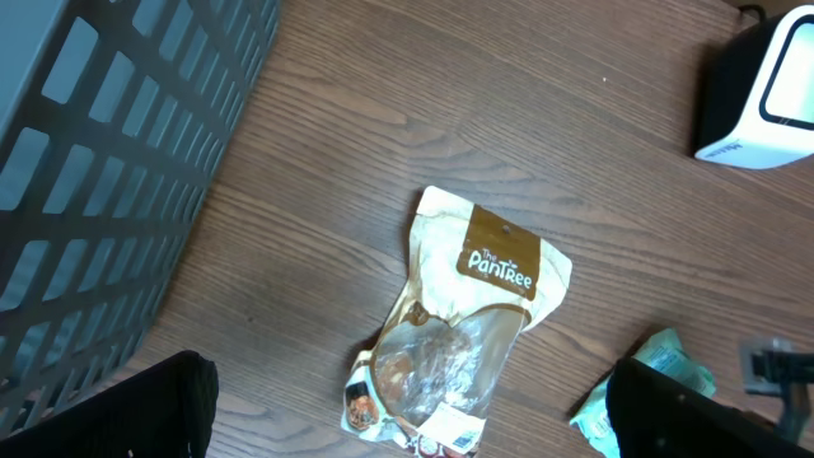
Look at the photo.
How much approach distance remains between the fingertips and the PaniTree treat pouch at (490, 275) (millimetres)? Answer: I'd say 210 mm.
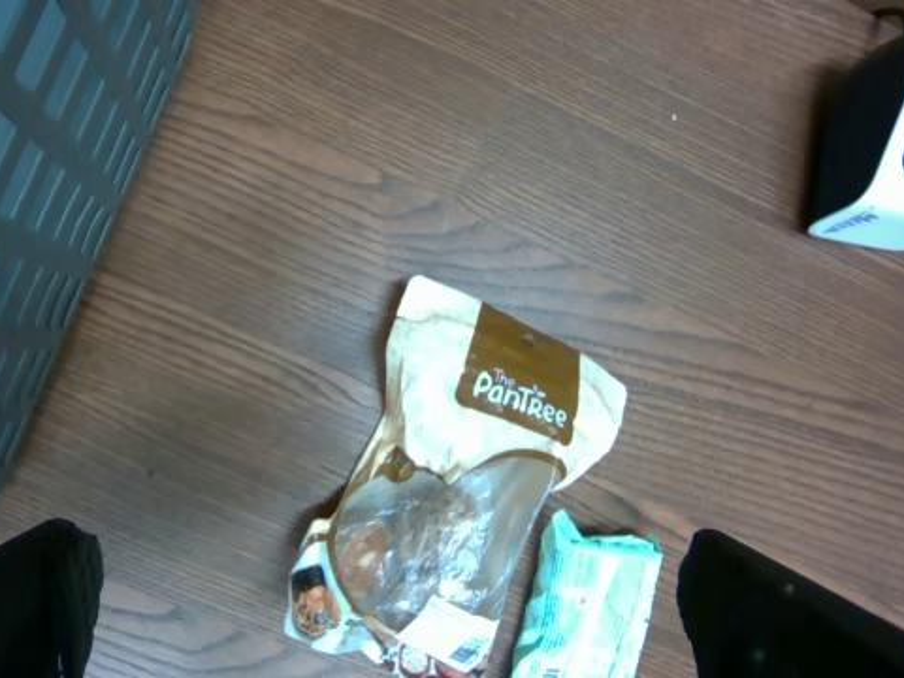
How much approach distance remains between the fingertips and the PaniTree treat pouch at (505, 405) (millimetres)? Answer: I'd say 211 mm.
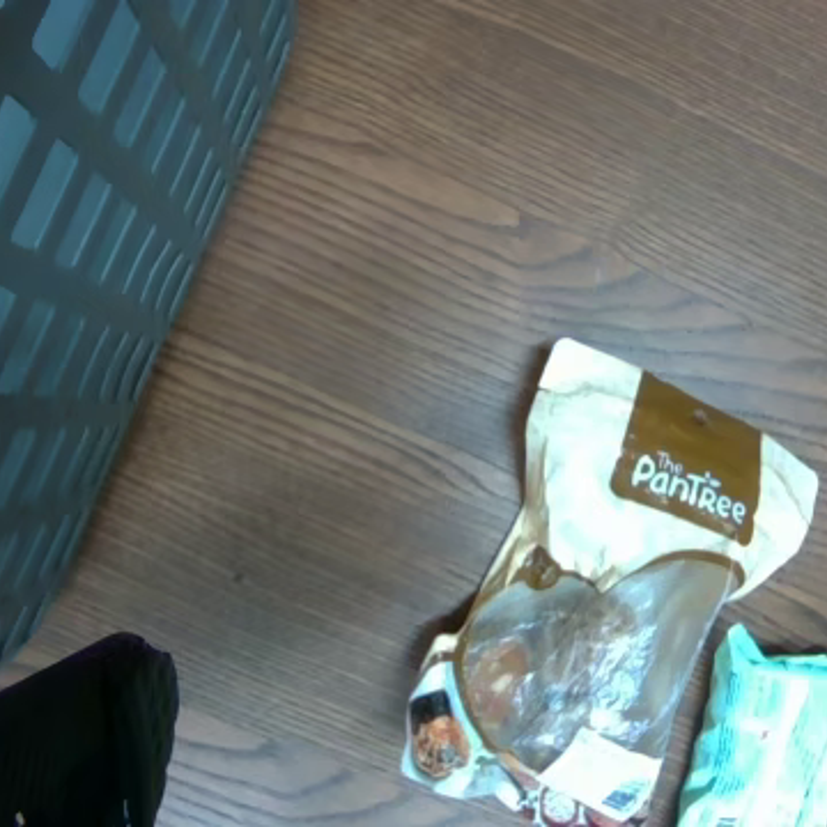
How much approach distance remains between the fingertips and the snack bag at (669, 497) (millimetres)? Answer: I'd say 211 mm.
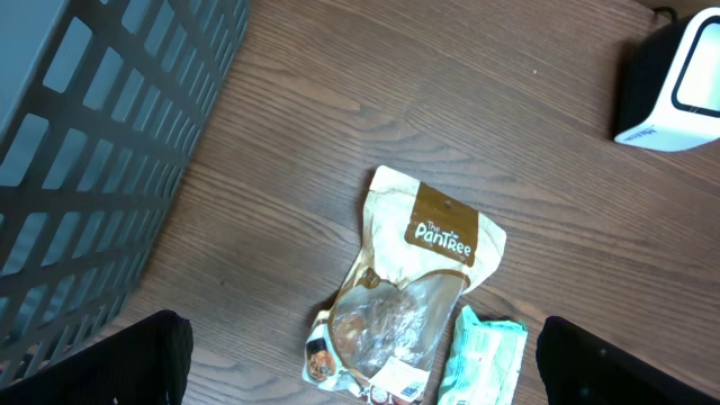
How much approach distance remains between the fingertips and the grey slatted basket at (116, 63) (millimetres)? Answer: I'd say 104 mm.
